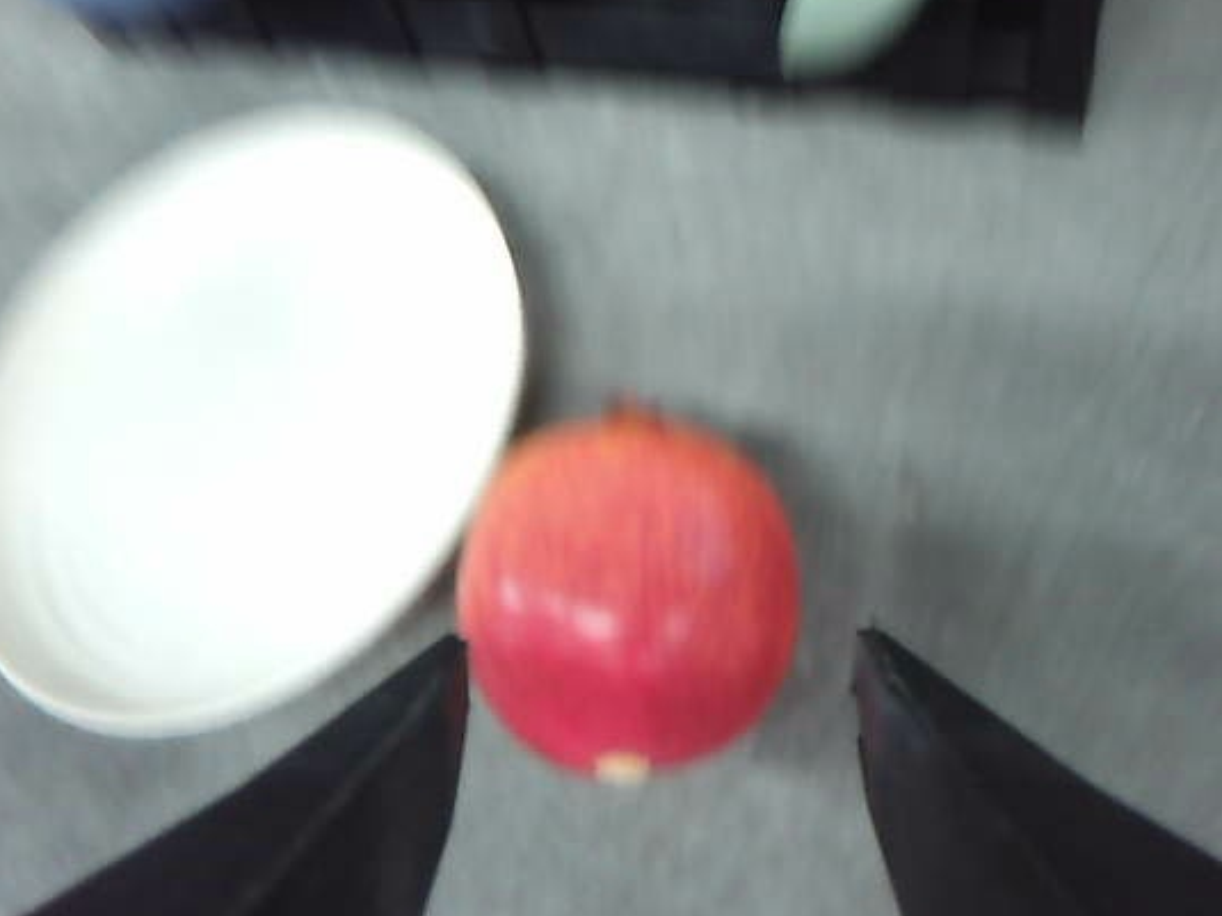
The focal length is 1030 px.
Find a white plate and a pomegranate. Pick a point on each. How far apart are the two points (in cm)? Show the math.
White plate: pixel (224, 410), depth: about 34.2 cm
Pomegranate: pixel (626, 595), depth: about 20.1 cm
Difference in the image plane: about 14.2 cm
Depth difference = 34.2 - 20.1 = 14.1 cm
Total distance = sqrt(difference in the image plane^2 + depth difference^2) = sqrt(14.2^2 + 14.1^2) = 20.0 cm
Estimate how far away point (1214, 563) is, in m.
0.235
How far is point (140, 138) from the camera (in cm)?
40.9
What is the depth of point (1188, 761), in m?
0.222
